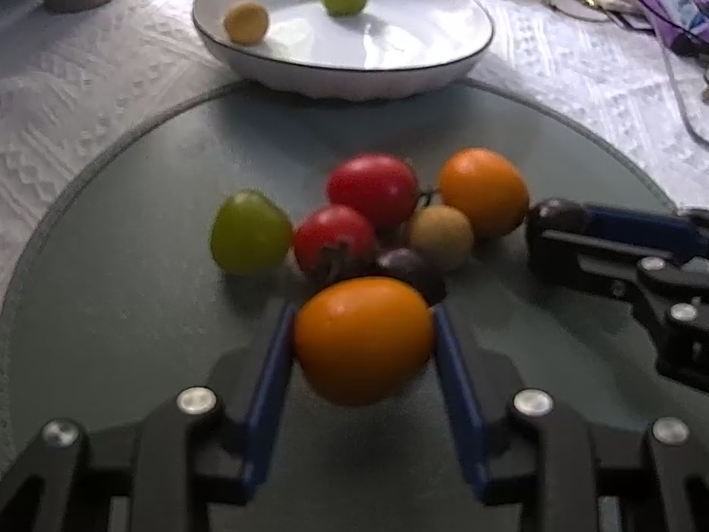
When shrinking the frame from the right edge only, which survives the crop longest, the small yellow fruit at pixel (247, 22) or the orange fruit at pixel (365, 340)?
the small yellow fruit
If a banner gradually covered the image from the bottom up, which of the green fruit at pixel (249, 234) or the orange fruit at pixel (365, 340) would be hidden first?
the orange fruit
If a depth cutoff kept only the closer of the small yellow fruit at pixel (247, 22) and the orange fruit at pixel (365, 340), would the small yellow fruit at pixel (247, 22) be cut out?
yes
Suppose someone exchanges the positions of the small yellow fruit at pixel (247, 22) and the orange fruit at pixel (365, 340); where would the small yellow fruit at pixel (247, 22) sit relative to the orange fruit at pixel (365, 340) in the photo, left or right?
right
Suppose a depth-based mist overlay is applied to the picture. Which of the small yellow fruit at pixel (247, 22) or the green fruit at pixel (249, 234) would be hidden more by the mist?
the small yellow fruit
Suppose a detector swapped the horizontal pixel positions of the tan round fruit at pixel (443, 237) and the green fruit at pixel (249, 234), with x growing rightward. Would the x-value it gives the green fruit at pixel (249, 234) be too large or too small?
too large
